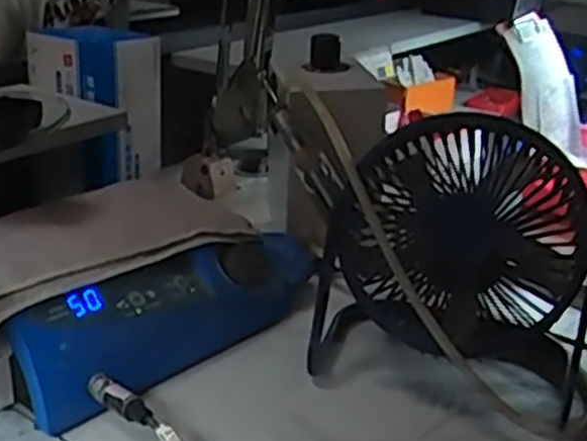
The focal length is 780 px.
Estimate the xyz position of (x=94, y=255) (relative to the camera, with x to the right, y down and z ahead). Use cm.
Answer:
(-13.9, 2.4, 54.2)

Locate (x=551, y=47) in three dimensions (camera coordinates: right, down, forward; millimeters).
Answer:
(292, -197, 889)

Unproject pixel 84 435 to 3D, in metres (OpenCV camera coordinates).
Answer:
(-0.132, 0.136, 0.490)

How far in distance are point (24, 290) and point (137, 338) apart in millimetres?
85

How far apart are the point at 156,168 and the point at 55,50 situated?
0.15 m

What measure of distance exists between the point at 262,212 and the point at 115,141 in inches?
7.06

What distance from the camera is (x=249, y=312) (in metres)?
0.61

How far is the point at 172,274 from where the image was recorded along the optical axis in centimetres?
57.0

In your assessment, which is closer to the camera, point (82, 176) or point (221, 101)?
point (82, 176)

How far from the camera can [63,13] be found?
1.62 metres

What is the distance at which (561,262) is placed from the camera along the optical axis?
0.53 m

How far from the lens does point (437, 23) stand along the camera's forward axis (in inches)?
54.43

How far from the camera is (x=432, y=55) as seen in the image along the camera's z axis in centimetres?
157.1

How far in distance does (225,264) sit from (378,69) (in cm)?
51.3

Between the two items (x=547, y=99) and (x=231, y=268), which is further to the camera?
(x=547, y=99)

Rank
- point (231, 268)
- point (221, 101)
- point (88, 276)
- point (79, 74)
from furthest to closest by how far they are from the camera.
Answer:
point (221, 101) > point (79, 74) > point (231, 268) > point (88, 276)

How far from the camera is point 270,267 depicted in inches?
25.09

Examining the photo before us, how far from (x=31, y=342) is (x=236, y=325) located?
0.17m

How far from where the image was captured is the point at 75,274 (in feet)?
1.72

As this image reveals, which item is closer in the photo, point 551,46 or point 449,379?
point 449,379

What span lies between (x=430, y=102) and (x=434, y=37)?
8.31 inches

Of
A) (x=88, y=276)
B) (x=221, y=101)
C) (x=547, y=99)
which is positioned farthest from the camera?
(x=547, y=99)

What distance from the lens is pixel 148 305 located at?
54.5 cm
